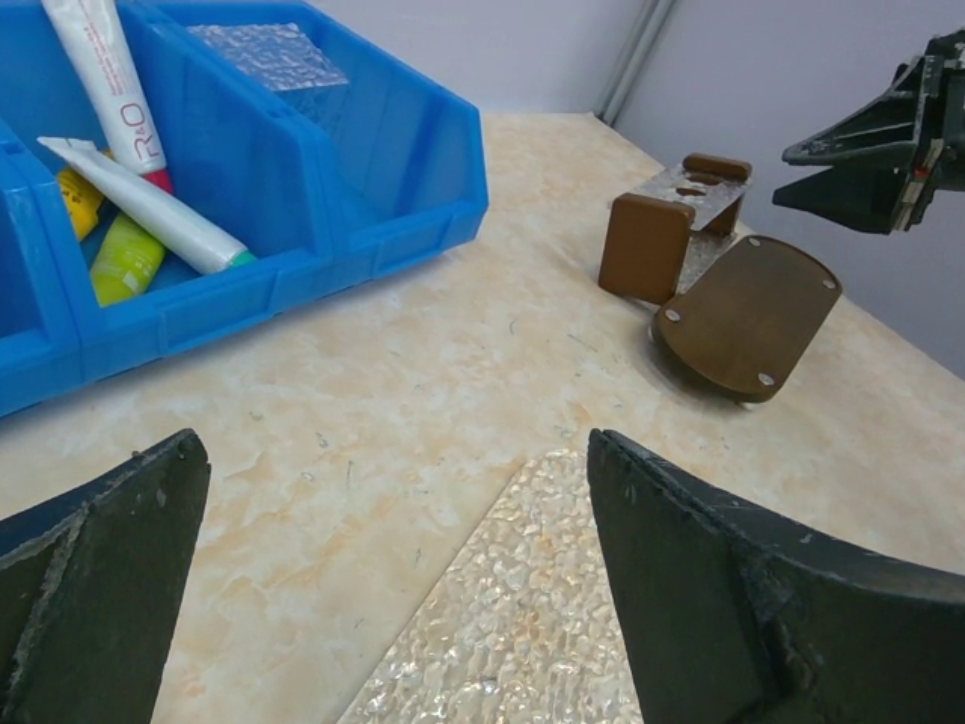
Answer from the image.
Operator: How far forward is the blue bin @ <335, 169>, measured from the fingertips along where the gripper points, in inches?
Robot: about 9.7 in
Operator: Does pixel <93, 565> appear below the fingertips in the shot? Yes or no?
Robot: yes
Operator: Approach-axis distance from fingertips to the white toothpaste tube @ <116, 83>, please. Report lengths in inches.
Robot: about 12.8 in
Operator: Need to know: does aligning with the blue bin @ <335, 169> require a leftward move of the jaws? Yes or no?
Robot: yes
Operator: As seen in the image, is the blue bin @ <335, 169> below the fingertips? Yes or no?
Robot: no
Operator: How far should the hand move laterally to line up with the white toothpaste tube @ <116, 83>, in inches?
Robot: 7.2 in to the left
